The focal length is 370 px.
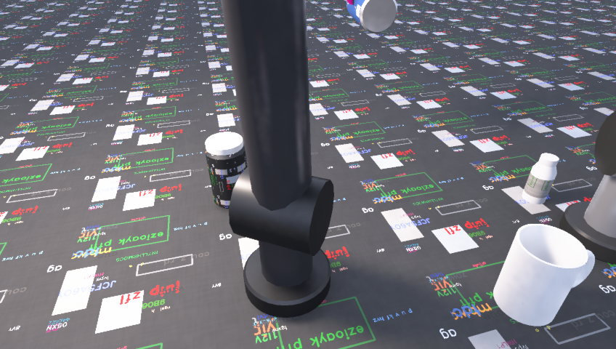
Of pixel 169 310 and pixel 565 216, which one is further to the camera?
pixel 565 216

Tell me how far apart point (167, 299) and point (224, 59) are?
1.23 meters

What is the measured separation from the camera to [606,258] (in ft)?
1.97

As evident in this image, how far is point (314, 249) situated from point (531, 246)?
31.9 cm

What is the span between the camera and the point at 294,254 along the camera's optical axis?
49.3 centimetres

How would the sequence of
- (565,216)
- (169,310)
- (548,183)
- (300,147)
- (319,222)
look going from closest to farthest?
1. (300,147)
2. (319,222)
3. (169,310)
4. (565,216)
5. (548,183)

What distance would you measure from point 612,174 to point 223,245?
0.62 m

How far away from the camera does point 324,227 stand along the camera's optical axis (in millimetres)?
500

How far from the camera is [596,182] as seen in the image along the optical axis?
2.620 ft

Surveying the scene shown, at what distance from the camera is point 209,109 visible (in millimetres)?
1137

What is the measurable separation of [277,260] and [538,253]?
0.38 m

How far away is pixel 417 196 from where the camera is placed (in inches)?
29.89

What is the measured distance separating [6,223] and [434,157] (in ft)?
2.96

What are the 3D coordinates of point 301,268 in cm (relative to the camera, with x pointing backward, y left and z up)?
(-51.6, 0.9, -13.1)

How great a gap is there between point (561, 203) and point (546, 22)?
1929mm

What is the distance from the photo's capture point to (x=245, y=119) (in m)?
0.39

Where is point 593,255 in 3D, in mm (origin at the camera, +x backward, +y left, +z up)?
(-494, -381, -108)

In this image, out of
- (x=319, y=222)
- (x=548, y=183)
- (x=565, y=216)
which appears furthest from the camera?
(x=548, y=183)

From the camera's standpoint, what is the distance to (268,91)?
0.35 metres

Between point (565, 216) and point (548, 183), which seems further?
point (548, 183)

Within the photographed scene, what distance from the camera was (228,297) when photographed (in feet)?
1.82

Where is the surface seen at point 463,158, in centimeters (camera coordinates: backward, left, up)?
(-88.6, -37.1, 3.9)
